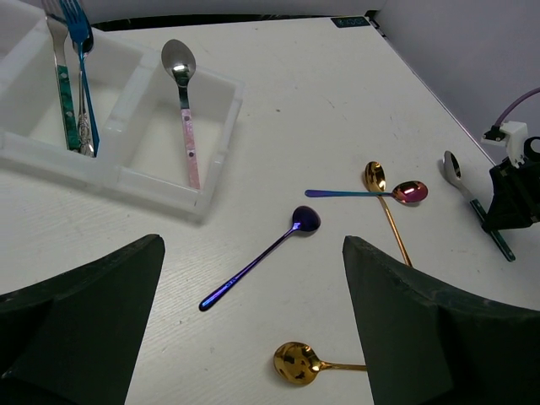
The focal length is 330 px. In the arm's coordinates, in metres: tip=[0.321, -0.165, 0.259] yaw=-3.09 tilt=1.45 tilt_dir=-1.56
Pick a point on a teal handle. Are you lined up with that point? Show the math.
Teal handle: at (64, 86)
Going straight down, the gripper lands at: (188, 338)
Error right in the picture ≈ -0.182 m
Error up in the picture ≈ 0.251 m
Picture right, in the arm's axes = (cos(yaw), sin(yaw)) = (cos(-3.09), sin(-3.09)) = (-0.999, -0.052)
Picture up, in the arm's axes = (-sin(yaw), cos(yaw)) = (0.052, -0.999)
Move = error right · picture right + error up · picture up = -0.182 · (-0.999, -0.052) + 0.251 · (0.052, -0.999) = (0.195, -0.241) m
Goal = tip + move = (0.321, -0.165) + (0.195, -0.241) = (0.516, -0.406) m
Distance to move = √(0.195² + (-0.241)²) = 0.310 m
Lined up (within 0.02 m)? 0.310 ≥ 0.02, so no
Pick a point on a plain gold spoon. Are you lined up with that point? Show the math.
Plain gold spoon: at (297, 363)
Going straight down, the gripper lands at: (188, 338)
Error right in the picture ≈ 0.113 m
Error up in the picture ≈ -0.021 m
Picture right, in the arm's axes = (cos(yaw), sin(yaw)) = (cos(-3.09), sin(-3.09)) = (-0.999, -0.052)
Picture up, in the arm's axes = (-sin(yaw), cos(yaw)) = (0.052, -0.999)
Move = error right · picture right + error up · picture up = 0.113 · (-0.999, -0.052) + (-0.021) · (0.052, -0.999) = (-0.114, 0.015) m
Goal = tip + move = (0.321, -0.165) + (-0.114, 0.015) = (0.207, -0.150) m
Distance to move = √((-0.114)² + 0.015²) = 0.115 m
Lined up (within 0.02 m)? 0.115 ≥ 0.02, so no
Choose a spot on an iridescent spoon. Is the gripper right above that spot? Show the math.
Iridescent spoon: at (306, 221)
Going straight down, the gripper lands at: (188, 338)
Error right in the picture ≈ 0.135 m
Error up in the picture ≈ 0.155 m
Picture right, in the arm's axes = (cos(yaw), sin(yaw)) = (cos(-3.09), sin(-3.09)) = (-0.999, -0.052)
Picture up, in the arm's axes = (-sin(yaw), cos(yaw)) = (0.052, -0.999)
Move = error right · picture right + error up · picture up = 0.135 · (-0.999, -0.052) + 0.155 · (0.052, -0.999) = (-0.127, -0.162) m
Goal = tip + move = (0.321, -0.165) + (-0.127, -0.162) = (0.194, -0.327) m
Distance to move = √((-0.127)² + (-0.162)²) = 0.206 m
Lined up (within 0.02 m)? 0.206 ≥ 0.02, so no
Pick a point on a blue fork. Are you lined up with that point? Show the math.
Blue fork: at (76, 18)
Going straight down, the gripper lands at: (188, 338)
Error right in the picture ≈ -0.184 m
Error up in the picture ≈ 0.319 m
Picture right, in the arm's axes = (cos(yaw), sin(yaw)) = (cos(-3.09), sin(-3.09)) = (-0.999, -0.052)
Picture up, in the arm's axes = (-sin(yaw), cos(yaw)) = (0.052, -0.999)
Move = error right · picture right + error up · picture up = -0.184 · (-0.999, -0.052) + 0.319 · (0.052, -0.999) = (0.200, -0.309) m
Goal = tip + move = (0.321, -0.165) + (0.200, -0.309) = (0.521, -0.474) m
Distance to move = √(0.200² + (-0.309)²) = 0.368 m
Lined up (within 0.02 m)? 0.368 ≥ 0.02, so no
